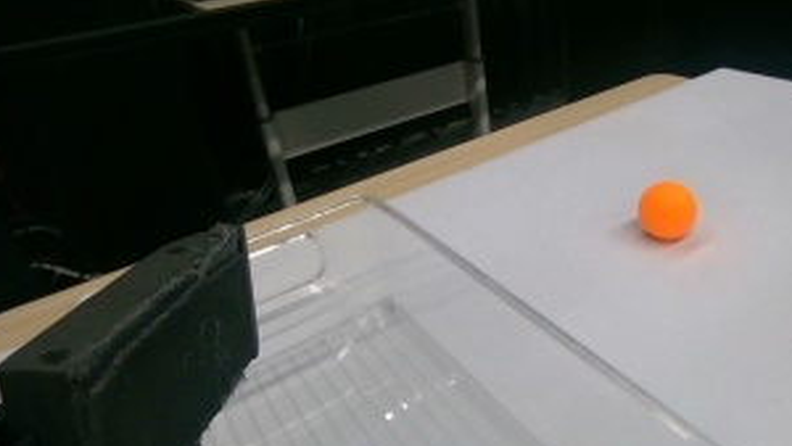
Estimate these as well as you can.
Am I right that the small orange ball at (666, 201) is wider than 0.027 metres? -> yes
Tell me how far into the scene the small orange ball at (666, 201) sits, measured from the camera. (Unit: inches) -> 15.3 inches
